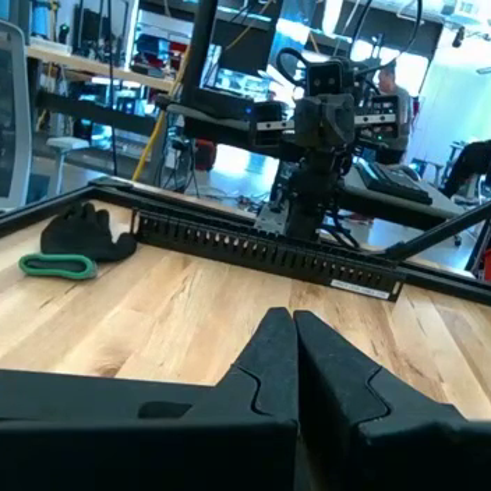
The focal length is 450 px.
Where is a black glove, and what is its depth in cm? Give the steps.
Location: (76, 235)
Edges: (49, 225), (132, 238)
Size in pixels = sqrt((132 - 49)**2 + (238 - 225)**2) = 84 px
Physical size ~ 10.1 cm
Distance = focal length * physical size / size in pixels = 450 * 10.1 / 84 = 54.1 cm
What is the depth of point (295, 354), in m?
0.081
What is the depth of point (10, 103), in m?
1.492
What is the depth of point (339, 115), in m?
0.647
